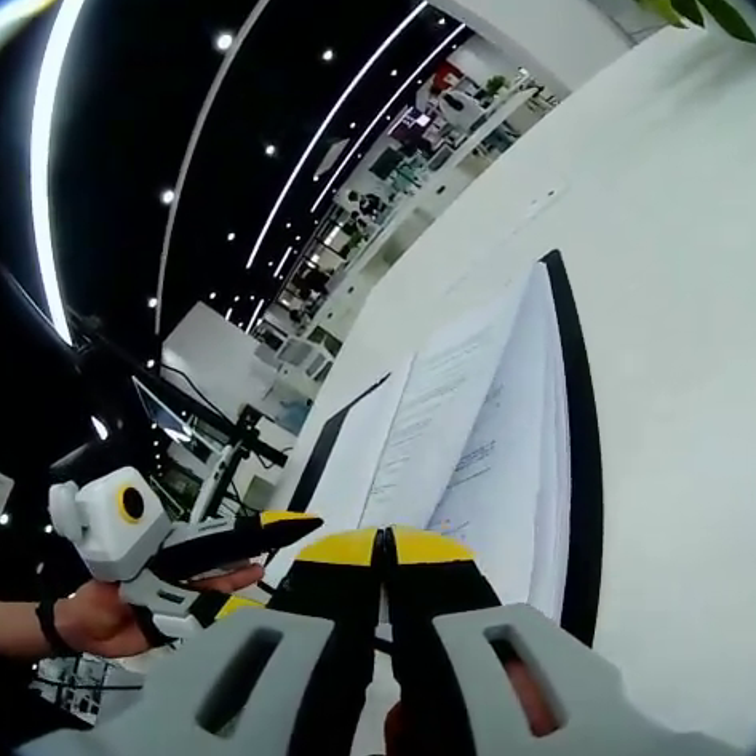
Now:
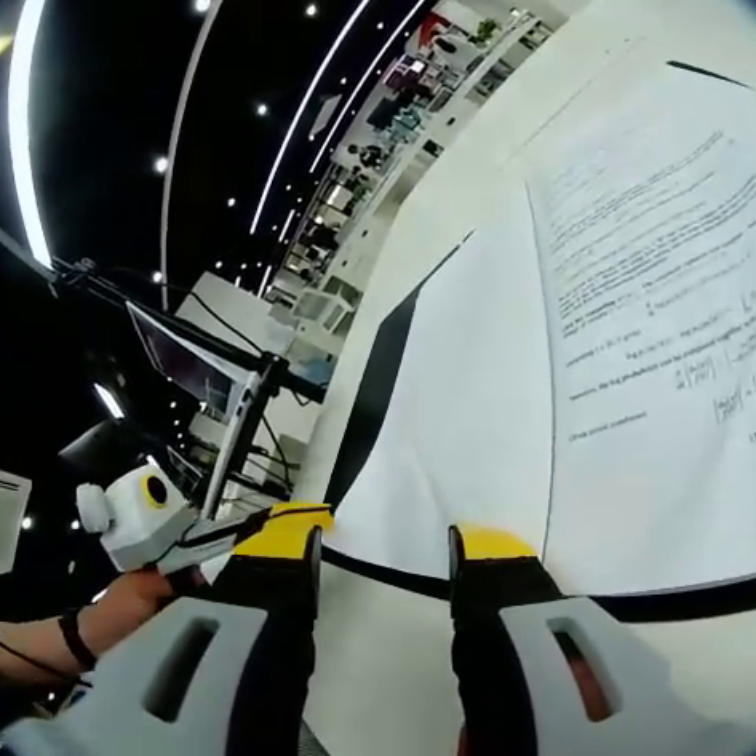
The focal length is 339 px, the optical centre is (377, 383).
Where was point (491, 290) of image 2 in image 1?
[367, 447]
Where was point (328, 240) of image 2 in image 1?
[319, 285]
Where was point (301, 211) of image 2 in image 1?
[298, 249]
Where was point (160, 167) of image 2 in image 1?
[167, 198]
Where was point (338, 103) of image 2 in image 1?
[345, 146]
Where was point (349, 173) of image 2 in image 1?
[348, 216]
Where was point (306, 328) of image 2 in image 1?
[288, 372]
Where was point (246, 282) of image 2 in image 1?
[237, 315]
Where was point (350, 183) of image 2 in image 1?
[348, 227]
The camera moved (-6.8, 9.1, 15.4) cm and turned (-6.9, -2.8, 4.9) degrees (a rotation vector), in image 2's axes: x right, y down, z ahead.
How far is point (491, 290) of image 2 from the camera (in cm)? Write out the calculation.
Same point in image 1: (367, 447)
Lens distortion: too large to triangulate
Estimated depth ≈ 22.2 cm
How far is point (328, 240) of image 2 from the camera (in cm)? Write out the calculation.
Same point in image 1: (319, 285)
Lens distortion: too large to triangulate
Estimated depth ≈ 469.9 cm
